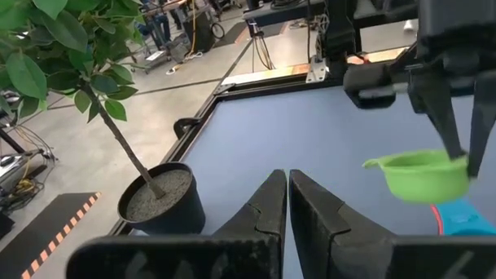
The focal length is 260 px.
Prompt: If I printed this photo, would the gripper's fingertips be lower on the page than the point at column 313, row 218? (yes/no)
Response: No.

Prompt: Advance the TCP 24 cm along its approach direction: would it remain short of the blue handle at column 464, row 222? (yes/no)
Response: no

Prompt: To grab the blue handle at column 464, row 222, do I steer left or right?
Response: Looks like right.

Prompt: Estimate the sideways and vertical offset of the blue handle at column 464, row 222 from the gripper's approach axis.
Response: Go 20.4 cm right and 12.7 cm down.

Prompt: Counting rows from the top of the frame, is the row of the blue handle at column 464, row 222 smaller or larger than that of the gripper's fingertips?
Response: The row number is larger for the blue handle at column 464, row 222.

